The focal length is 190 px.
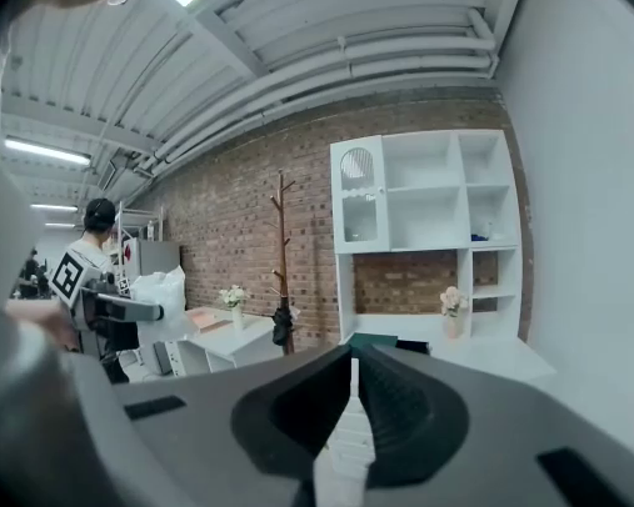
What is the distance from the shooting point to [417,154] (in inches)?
39.78

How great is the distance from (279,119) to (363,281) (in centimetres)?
164.2

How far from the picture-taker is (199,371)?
1.36 m

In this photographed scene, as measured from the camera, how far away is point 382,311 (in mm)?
1236

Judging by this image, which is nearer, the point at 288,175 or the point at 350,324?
the point at 350,324

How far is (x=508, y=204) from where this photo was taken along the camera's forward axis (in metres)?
0.67

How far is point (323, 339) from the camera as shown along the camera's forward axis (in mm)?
1438

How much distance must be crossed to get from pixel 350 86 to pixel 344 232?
1164mm

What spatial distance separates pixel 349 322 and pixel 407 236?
2.168 feet

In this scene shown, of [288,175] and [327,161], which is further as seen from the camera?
[288,175]

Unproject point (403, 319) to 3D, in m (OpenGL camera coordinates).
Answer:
(0.553, -0.437, -1.114)

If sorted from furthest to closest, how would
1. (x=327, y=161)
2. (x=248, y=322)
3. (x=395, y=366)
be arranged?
(x=248, y=322) > (x=327, y=161) > (x=395, y=366)

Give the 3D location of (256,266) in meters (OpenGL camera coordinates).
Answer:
(-0.532, -0.115, -1.680)

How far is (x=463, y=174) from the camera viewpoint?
74.1 centimetres

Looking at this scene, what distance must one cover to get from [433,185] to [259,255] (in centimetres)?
142.7

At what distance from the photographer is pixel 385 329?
42.85 inches

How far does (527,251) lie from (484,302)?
47.3 centimetres

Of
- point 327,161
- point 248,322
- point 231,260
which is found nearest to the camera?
point 327,161

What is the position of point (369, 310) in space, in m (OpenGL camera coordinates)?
(0.364, -0.408, -1.273)

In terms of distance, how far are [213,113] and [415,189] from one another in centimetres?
175.0

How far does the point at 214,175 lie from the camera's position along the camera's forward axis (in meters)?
1.93

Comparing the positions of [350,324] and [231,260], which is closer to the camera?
[350,324]

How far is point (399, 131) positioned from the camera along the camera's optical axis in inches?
44.92
